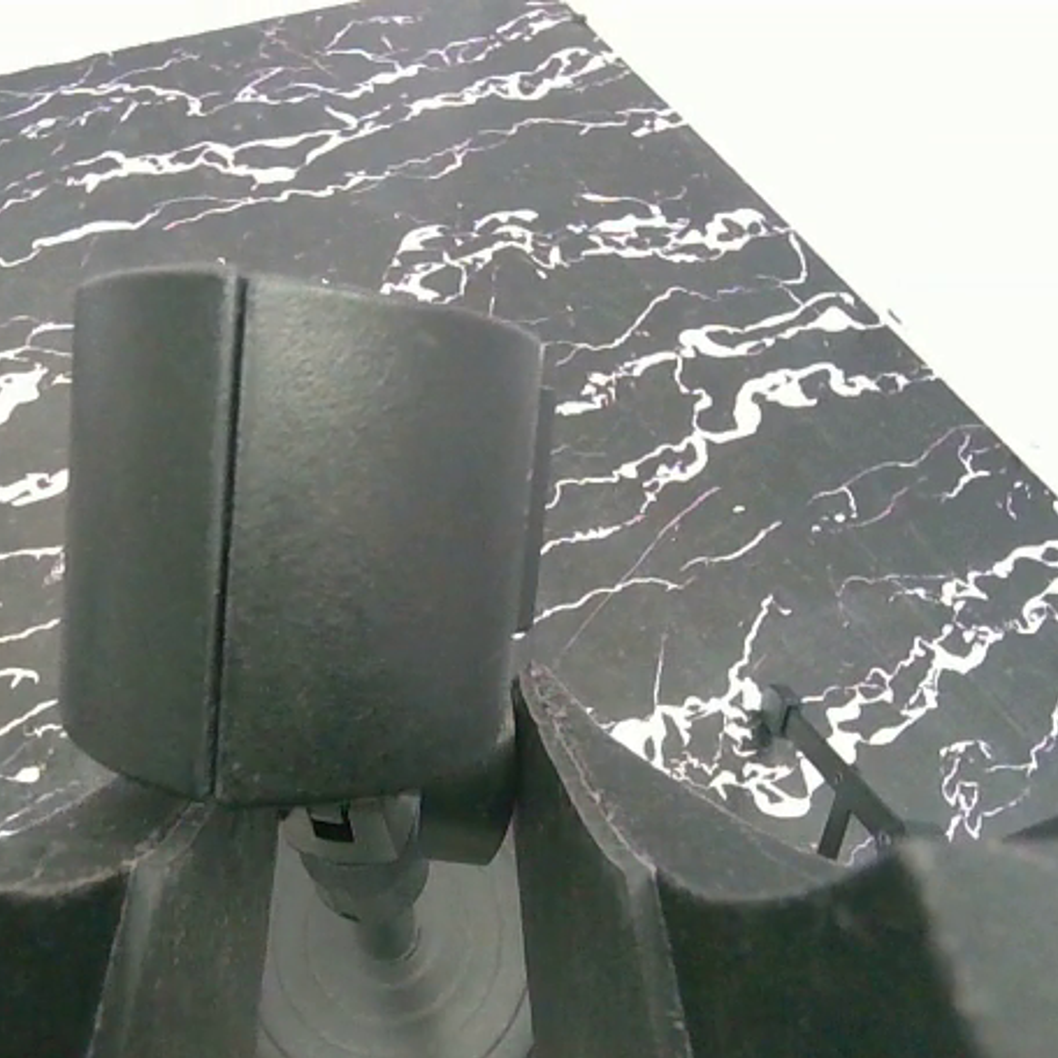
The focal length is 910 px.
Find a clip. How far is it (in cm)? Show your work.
Location: (295, 534)
Edges: (294, 803), (311, 283)
Span in pixels = √((311 − 294)² + (803 − 283)²) = 520 px
Real span ≈ 3.9 cm
Depth = focal length × real span ÷ span in pixels = 910 × 3.9 ÷ 520 = 6.8 cm
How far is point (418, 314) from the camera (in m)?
0.07
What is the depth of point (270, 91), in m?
0.52
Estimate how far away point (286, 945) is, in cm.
28.6
